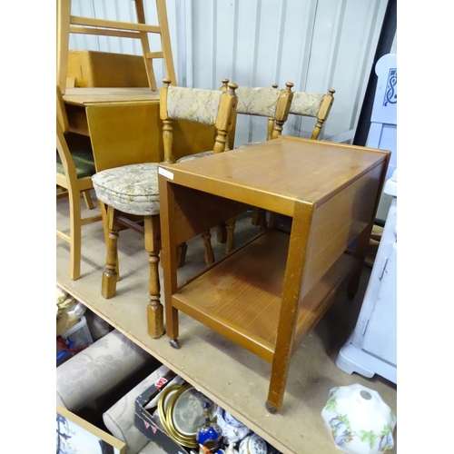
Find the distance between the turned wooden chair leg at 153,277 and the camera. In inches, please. 61.2 inches, roughly.
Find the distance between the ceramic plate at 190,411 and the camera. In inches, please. 62.0 inches, roughly.
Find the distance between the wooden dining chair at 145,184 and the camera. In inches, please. 60.1 inches, roughly.
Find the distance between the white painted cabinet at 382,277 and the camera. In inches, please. 54.6 inches, roughly.
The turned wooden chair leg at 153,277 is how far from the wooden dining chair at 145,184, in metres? About 0.333 metres.
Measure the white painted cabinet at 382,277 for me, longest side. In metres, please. About 1.084 metres, I think.
